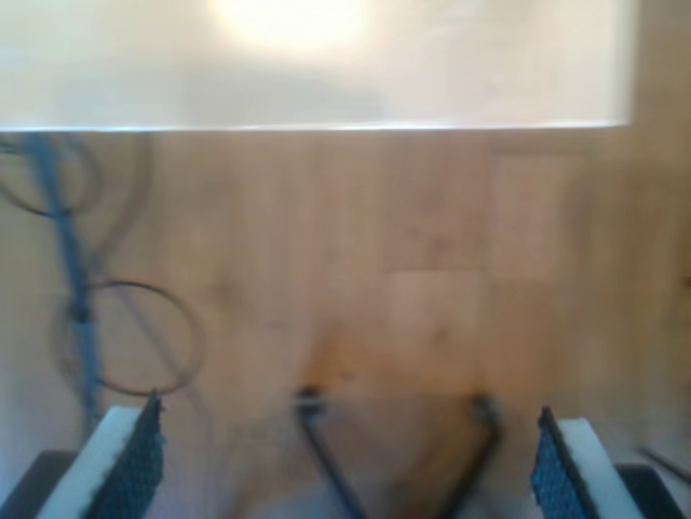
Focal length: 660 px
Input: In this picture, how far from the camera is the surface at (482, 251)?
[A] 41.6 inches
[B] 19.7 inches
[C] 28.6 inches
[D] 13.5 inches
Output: [D]
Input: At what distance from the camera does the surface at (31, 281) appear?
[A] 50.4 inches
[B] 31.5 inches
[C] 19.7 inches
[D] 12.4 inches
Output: [D]
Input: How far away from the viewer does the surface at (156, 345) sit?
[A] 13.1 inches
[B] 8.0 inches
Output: [A]
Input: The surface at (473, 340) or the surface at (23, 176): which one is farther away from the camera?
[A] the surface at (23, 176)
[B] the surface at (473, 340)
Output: [B]
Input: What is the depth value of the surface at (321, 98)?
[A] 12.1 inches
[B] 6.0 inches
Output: [A]
